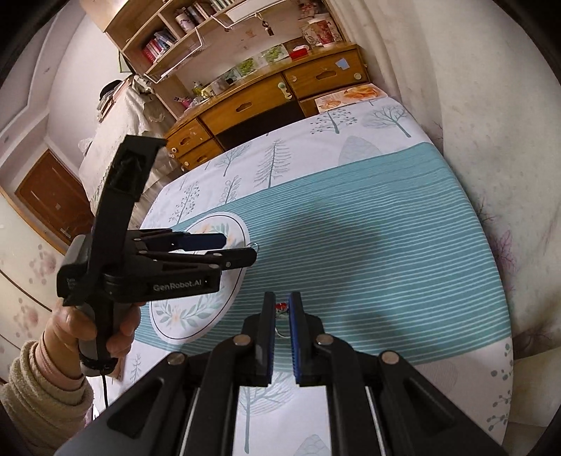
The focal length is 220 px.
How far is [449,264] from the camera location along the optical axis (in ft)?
0.428

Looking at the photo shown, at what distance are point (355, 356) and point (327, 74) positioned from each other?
3.179 feet

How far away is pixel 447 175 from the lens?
6.61 inches

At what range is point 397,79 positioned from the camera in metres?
0.440

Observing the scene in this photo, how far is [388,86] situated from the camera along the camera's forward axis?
1.796ft

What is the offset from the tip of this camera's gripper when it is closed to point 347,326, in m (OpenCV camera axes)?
(0.050, 0.028, 0.020)

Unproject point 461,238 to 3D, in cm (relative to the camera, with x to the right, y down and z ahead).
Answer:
(15.2, -0.3, 13.4)

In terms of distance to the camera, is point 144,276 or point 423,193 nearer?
point 144,276

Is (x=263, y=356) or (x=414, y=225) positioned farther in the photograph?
(x=414, y=225)

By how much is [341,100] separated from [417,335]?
0.723m

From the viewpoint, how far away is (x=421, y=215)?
165 mm

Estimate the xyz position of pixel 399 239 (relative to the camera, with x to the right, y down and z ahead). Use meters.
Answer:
(0.102, -0.002, 0.165)

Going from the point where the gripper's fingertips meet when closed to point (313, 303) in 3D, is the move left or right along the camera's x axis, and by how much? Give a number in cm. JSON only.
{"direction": "right", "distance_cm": 2.6}

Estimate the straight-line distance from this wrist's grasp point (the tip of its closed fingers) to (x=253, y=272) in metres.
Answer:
0.099

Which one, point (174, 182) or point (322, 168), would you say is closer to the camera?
point (322, 168)

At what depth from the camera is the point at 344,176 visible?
0.781 ft

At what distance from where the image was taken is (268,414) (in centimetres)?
13.2

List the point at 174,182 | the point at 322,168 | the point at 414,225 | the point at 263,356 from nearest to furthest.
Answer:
the point at 263,356 < the point at 414,225 < the point at 322,168 < the point at 174,182

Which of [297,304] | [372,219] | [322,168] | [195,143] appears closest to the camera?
[297,304]

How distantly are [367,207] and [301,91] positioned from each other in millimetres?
837

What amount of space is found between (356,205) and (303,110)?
84.8cm

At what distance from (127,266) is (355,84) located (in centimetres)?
97.9

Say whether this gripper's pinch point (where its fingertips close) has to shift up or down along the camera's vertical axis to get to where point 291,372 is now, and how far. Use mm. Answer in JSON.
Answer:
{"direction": "down", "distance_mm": 66}

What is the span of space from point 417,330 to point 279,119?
1037 mm

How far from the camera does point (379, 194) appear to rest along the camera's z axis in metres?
0.201

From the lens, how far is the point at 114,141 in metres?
1.100

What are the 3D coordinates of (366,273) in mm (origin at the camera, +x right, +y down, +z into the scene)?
(70, 26, 166)
